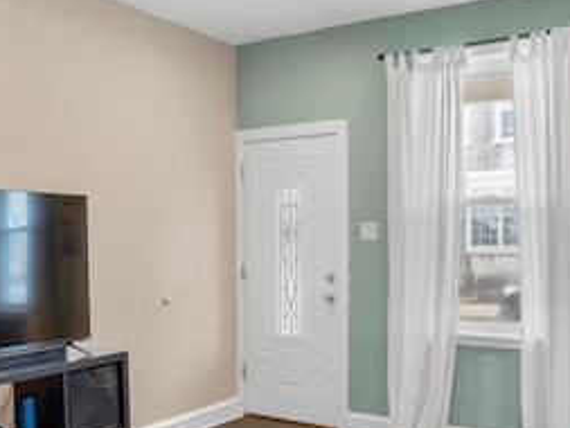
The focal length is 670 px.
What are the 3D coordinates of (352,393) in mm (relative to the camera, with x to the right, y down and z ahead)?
(481, 1260, 4575)

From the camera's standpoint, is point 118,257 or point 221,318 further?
point 221,318

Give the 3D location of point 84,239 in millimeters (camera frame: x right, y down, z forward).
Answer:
(-1017, 141, 3459)

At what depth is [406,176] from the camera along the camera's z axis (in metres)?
4.24

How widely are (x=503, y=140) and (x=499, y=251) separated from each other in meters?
0.69

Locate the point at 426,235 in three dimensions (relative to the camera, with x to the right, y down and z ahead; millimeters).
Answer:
(899, 141, 4145)

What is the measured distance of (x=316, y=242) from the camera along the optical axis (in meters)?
4.78

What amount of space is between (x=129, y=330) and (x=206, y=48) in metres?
2.10

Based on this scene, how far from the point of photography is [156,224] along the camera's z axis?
4.44 metres

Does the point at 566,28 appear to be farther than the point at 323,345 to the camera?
No

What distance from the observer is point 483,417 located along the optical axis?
13.3 feet

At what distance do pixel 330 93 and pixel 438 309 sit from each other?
1.70m

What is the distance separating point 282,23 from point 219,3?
554mm

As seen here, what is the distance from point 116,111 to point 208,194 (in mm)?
965

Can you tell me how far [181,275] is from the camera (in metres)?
4.61

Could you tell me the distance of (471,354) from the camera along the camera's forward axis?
13.5 ft

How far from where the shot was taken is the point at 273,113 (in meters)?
4.98

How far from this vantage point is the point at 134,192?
4.30 meters

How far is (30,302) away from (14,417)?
551 mm

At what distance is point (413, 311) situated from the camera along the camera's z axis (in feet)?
13.6

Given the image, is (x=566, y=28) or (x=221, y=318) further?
(x=221, y=318)
